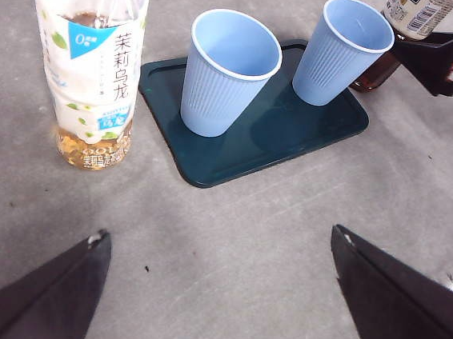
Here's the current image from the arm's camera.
How far would my fingertips travel in a straight line to get to the pale oolong bottle at <92, 2>?
(1) 15 centimetres (2) 25 centimetres (3) 40 centimetres
1
Does the TCP fall short of the blue cup at <329, 57> after 50 centimetres along its heading?
(1) Yes (2) No
2
how much do we shift the wrist sideways to center the fingers on the tray at <278, 128>
(1) right 6 centimetres (2) left 6 centimetres
1
What is the depth gap between the gripper fingertips and the tray at <278, 128>, along the approach direction only?
(1) 14 centimetres (2) 30 centimetres (3) 20 centimetres
2
